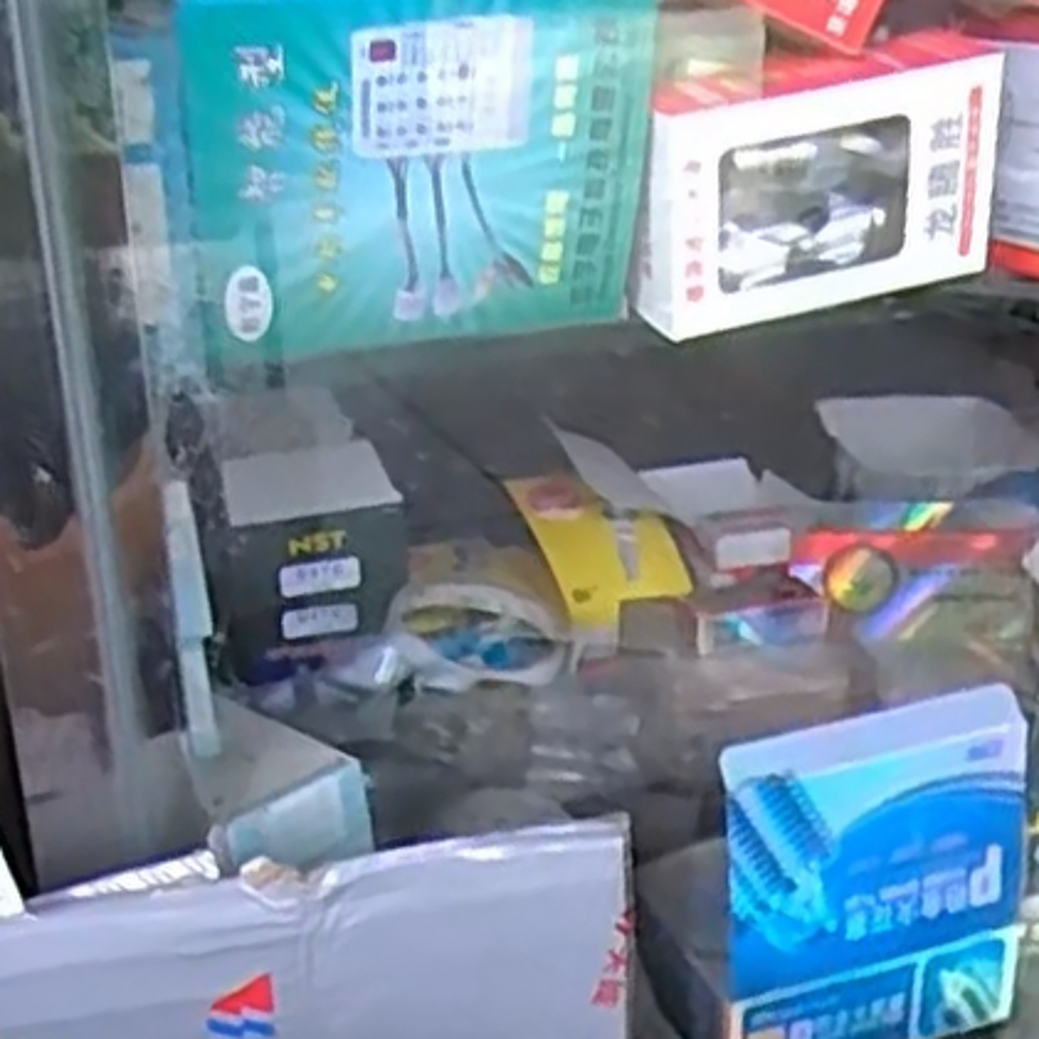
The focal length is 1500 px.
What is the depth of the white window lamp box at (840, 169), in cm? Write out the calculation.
Endpoints: (640, 220), (998, 140)
Physical size ≈ 11.4 cm
Size in pixels = √((998 - 640)² + (220 - 140)²) = 367 px
Depth = focal length × physical size / size in pixels = 1500 × 11.4 / 367 = 46.6 cm
